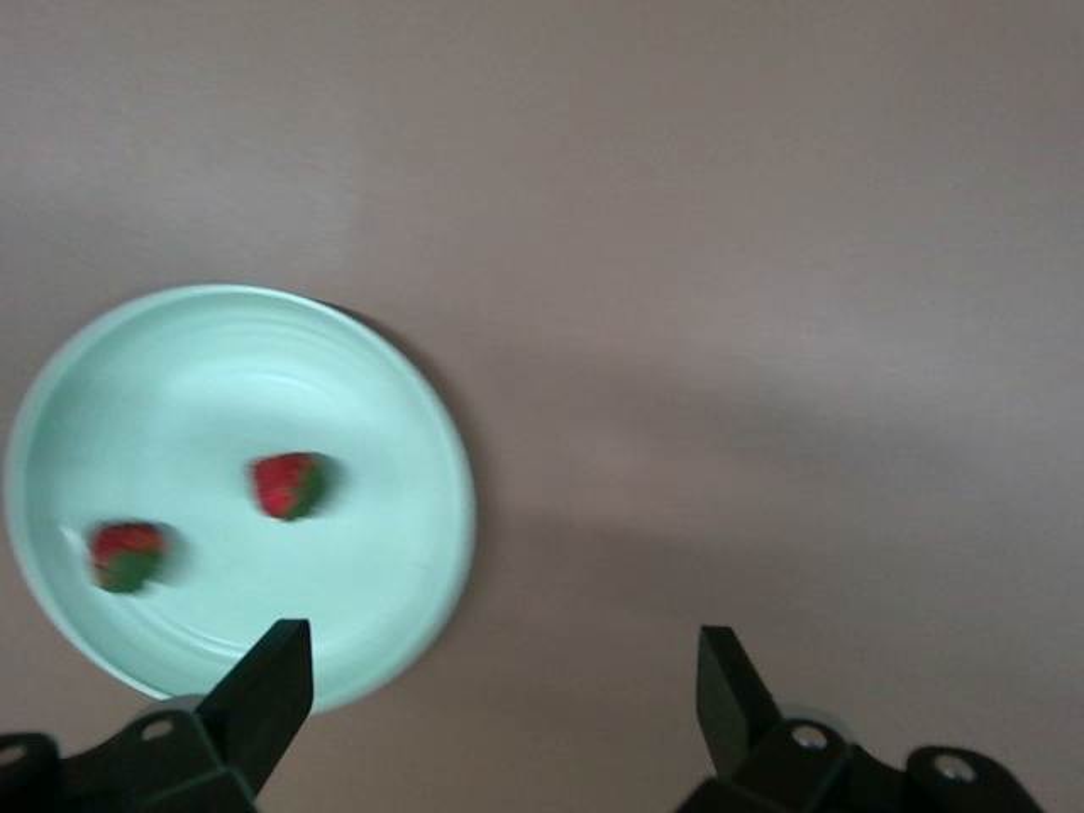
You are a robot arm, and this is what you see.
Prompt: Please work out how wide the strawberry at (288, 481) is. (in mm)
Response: ~29 mm

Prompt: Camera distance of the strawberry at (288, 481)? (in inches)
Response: ~11.3 in

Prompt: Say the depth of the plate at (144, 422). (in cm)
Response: ~30.0 cm

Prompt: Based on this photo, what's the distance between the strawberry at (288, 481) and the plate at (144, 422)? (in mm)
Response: ~78 mm

